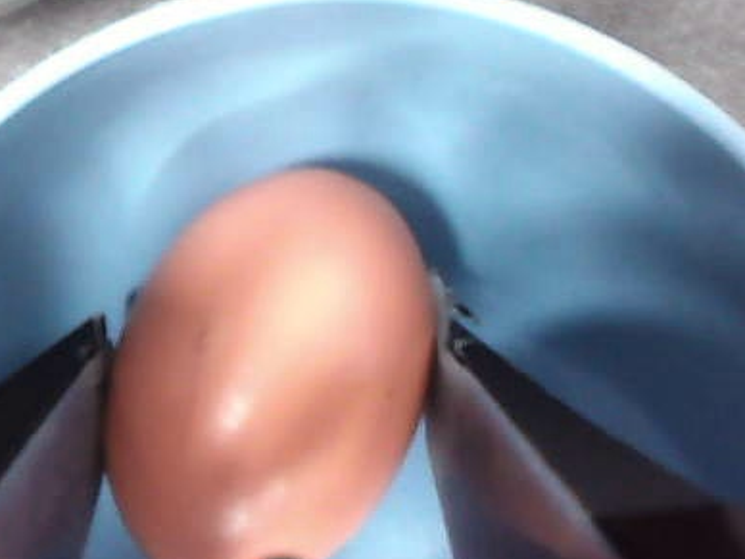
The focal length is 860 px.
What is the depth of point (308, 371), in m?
0.106
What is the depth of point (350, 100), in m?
0.117
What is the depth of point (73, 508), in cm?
11.1
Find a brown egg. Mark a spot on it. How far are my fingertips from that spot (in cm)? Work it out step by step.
Where the fingertips would meet: at (268, 337), depth ≈ 13.4 cm
Brown egg: at (273, 364), depth ≈ 10.5 cm
Forward = object depth - fingertip depth = 10.5 - 13.4 = -2.9 cm
Right of the fingertips ≈ 0.1 cm
Down from the fingertips ≈ -0.2 cm
Total distance = √(forward² + right² + down²) = √((-2.9)² + 0.1² + (-0.2)²) = 2.9 cm
